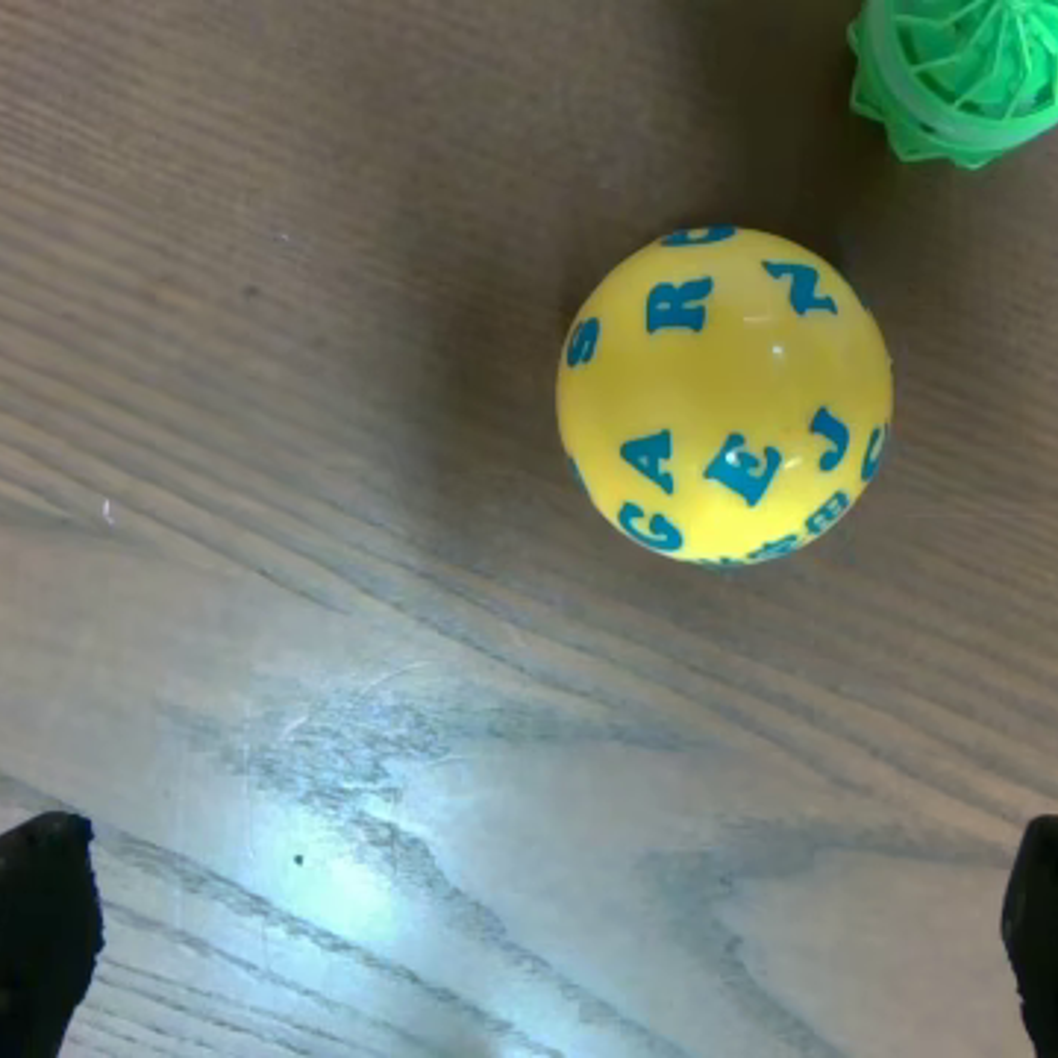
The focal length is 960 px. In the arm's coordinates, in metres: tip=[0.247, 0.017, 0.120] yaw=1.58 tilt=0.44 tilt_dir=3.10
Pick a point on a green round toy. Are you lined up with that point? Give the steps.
Green round toy: at (980, 69)
Spot straight below the gripper: (522, 661)
Gap right in the picture ≈ 0.093 m
Gap up in the picture ≈ 0.128 m
Picture right, in the arm's axes = (cos(yaw), sin(yaw)) = (cos(1.58), sin(1.58)) = (-0.009, 1.000)
Picture up, in the arm's axes = (-sin(yaw), cos(yaw)) = (-1.000, -0.009)
Move = gap right * picture right + gap up * picture up = 0.093 * (-0.009, 1.000) + 0.128 * (-1.000, -0.009) = (-0.129, 0.092) m
Target = tip + move = (0.247, 0.017) + (-0.129, 0.092) = (0.118, 0.109) m
Distance to move = sqrt((-0.129)^2 + 0.092^2) = 0.158 m
Lined up (within 0.02 m)? 0.158 >= 0.02, so no
